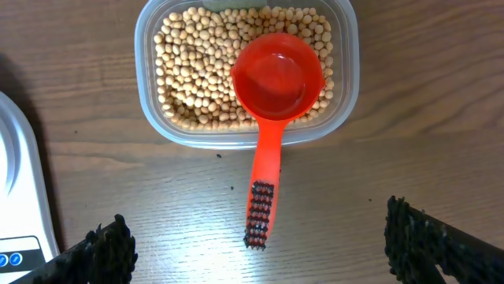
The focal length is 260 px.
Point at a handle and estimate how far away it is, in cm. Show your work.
Pixel: (266, 158)
Opposite edges: (251, 176), (279, 179)
Span in pixels = sqrt((279 - 251)^2 + (179 - 176)^2) = 28 px
Physical span ≈ 2.1 cm
Depth = focal length * physical span / span in pixels = 260 * 2.1 / 28 = 19.5 cm
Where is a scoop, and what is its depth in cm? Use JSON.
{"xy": [279, 83], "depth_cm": 19.4}
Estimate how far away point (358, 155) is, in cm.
26.2
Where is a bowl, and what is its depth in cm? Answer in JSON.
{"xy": [302, 132], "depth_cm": 19.7}
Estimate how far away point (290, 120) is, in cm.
18.4
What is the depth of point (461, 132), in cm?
26.0
